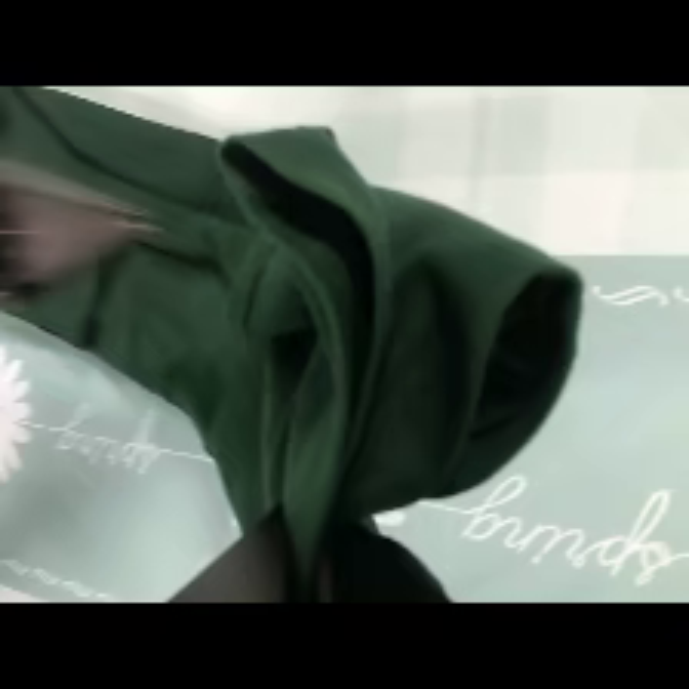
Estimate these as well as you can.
Farther one, the spot at pixel [130, 505] or the spot at pixel [552, 109]? The spot at pixel [130, 505]
What's the depth to the spot at pixel [545, 179]? In millimeters, please. 359 mm
Let me check the distance from the spot at pixel [552, 109] to the spot at pixel [130, 505]. In millimeters, please. 324 mm
Tell me which of the spot at pixel [410, 133] and the spot at pixel [610, 253] is more distant from the lens. The spot at pixel [410, 133]
For this image, determine the depth of the spot at pixel [478, 186]. In millimeters, please. 376 mm
